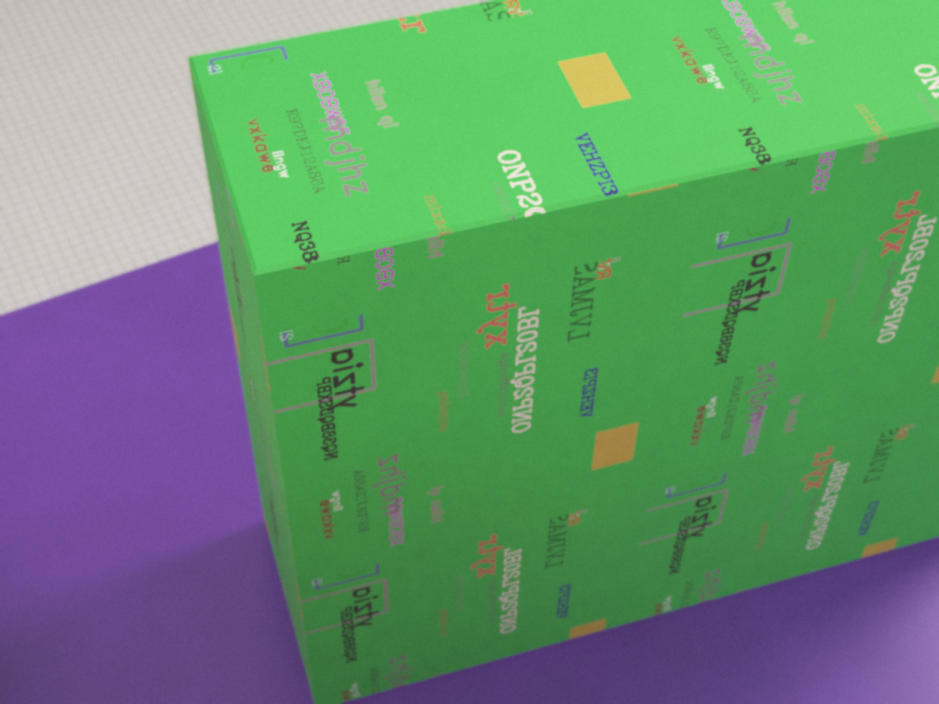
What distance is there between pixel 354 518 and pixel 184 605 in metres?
0.101

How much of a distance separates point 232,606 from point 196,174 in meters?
1.066

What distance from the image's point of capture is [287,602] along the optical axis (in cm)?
40.3

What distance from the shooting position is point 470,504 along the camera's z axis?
33.4 cm

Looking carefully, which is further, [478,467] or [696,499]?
[696,499]

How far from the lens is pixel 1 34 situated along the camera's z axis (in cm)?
155.6

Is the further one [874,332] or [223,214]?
[874,332]

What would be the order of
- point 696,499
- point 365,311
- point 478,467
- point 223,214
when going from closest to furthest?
point 365,311, point 223,214, point 478,467, point 696,499

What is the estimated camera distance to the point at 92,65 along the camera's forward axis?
1526 mm

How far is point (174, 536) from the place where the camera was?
419mm

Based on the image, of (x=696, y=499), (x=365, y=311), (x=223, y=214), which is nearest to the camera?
(x=365, y=311)

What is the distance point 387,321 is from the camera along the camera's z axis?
10.97 inches

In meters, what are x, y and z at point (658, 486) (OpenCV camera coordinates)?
(0.044, 0.032, 0.354)

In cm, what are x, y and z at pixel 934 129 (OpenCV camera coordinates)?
(8.8, -4.2, 28.6)

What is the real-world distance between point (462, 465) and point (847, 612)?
0.465ft

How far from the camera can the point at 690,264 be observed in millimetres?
294

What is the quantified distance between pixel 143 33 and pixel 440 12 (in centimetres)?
132.5

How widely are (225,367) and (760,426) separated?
180 mm

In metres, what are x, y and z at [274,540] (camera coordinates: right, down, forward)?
(-0.051, 0.050, 0.396)

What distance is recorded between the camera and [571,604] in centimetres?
38.5

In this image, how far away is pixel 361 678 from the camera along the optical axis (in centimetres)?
38.0

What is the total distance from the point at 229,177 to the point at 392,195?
0.030 meters

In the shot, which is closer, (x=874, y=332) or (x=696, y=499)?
(x=874, y=332)
